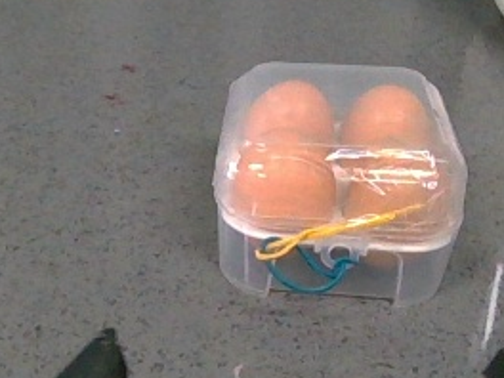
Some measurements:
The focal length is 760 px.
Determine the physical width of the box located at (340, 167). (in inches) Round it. I'd put it at 4 in.
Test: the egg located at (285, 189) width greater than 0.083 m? no
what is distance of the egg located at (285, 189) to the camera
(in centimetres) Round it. The egg located at (285, 189) sits about 29 cm away.
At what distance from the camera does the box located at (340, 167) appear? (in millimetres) The camera is 304 mm from the box located at (340, 167).
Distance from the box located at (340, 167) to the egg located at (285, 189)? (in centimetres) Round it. They're about 3 cm apart.
